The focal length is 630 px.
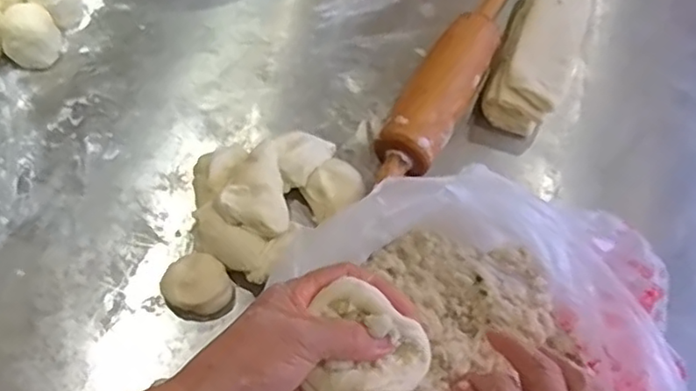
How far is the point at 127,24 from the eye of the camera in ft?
2.093

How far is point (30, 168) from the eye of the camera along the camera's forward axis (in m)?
0.535

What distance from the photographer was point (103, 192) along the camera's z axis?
0.534 m

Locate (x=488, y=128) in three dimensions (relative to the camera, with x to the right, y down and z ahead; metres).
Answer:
(0.129, -0.062, 0.621)

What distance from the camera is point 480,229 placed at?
0.505 meters

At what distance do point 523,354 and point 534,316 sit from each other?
137 mm

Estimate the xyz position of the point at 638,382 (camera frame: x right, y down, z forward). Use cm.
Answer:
(18.8, 12.3, 44.1)

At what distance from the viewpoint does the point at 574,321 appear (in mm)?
447

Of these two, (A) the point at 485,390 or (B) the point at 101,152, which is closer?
(A) the point at 485,390

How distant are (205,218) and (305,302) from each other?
164 mm

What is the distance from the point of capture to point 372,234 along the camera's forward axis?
1.412 ft

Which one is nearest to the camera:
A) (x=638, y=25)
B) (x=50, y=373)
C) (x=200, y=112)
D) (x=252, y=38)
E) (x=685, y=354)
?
(x=50, y=373)

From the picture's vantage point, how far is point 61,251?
0.498 m

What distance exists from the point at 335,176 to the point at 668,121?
30.6cm

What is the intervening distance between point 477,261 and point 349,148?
0.504 feet

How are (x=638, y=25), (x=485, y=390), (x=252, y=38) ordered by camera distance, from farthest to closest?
(x=638, y=25), (x=252, y=38), (x=485, y=390)

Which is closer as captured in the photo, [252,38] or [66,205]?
[66,205]

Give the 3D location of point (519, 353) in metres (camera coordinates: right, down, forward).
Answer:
(0.097, 0.092, 0.378)

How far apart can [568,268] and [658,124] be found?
0.794ft

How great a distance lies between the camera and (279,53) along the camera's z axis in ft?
2.088

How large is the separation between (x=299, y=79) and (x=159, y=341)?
0.287 m

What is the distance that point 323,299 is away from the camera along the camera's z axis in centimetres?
37.5

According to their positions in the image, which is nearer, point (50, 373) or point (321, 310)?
point (321, 310)
